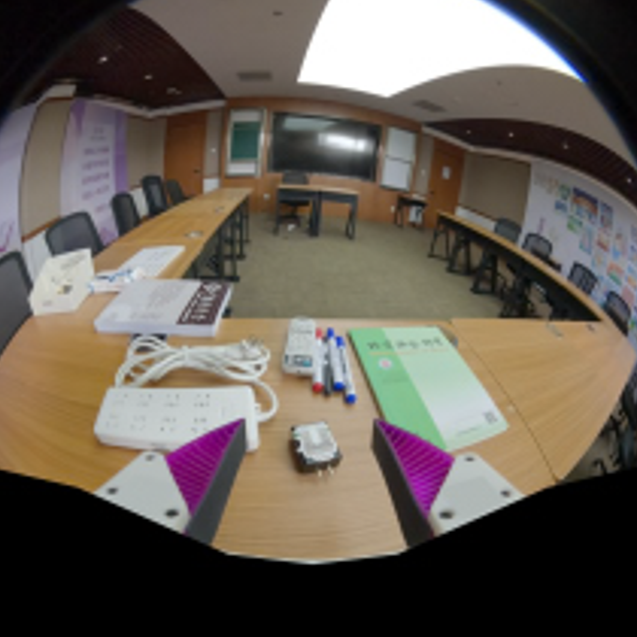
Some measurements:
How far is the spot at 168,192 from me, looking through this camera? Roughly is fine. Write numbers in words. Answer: eight feet
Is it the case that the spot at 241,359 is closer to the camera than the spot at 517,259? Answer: yes
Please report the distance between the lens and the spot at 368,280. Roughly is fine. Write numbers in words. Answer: nine feet
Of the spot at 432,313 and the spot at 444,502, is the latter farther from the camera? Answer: no
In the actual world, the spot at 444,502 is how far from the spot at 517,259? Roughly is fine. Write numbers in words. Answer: ten feet
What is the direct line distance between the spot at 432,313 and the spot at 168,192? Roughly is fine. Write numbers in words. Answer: eleven feet
